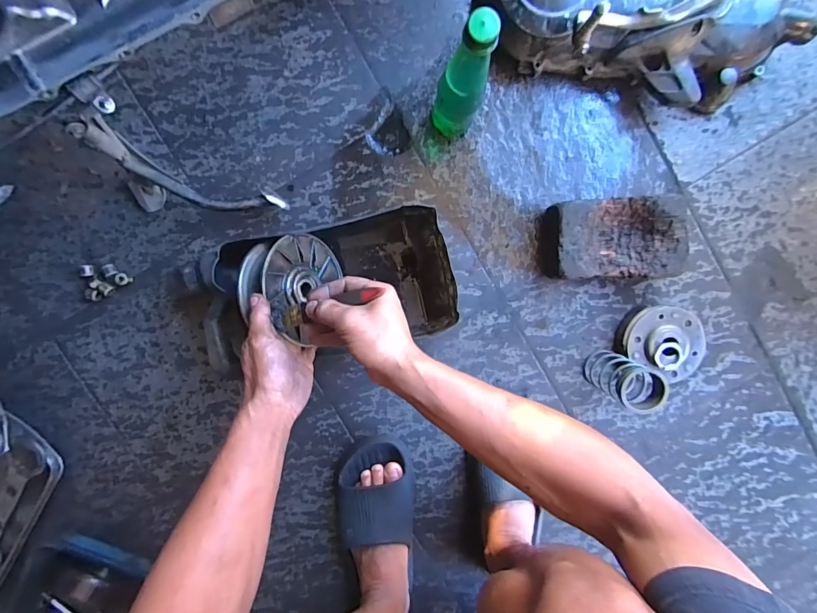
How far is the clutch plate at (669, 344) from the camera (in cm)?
57.6
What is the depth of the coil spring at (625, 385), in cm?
54.5
